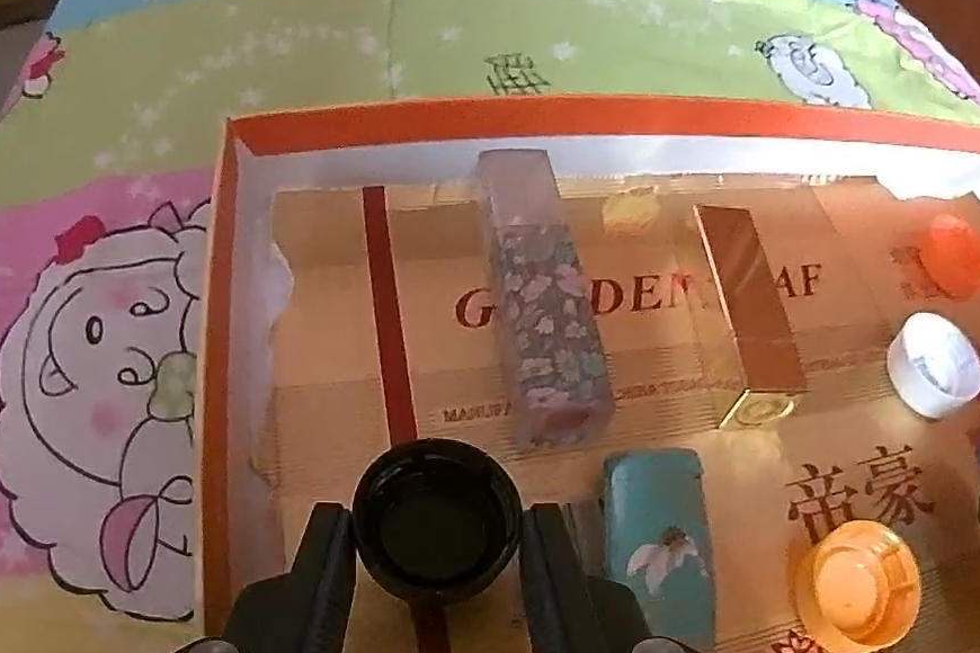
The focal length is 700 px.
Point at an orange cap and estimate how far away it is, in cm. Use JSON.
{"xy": [857, 592], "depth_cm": 12.8}
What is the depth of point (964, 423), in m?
0.163
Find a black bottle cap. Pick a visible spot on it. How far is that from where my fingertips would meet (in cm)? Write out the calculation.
Where the fingertips would meet: pixel (441, 524), depth: about 13.1 cm
Black bottle cap: pixel (438, 516), depth: about 12.4 cm
Ahead = object depth - fingertip depth = 12.4 - 13.1 = -0.7 cm
Right of the fingertips: about -0.1 cm
Down from the fingertips: about -0.3 cm
Distance = sqrt(ahead^2 + right^2 + down^2) = sqrt((-0.7)^2 + (-0.1)^2 + (-0.3)^2) = 0.8 cm
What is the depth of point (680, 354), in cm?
17.2
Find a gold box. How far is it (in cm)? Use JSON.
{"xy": [750, 363], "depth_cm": 15.0}
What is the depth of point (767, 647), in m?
0.129
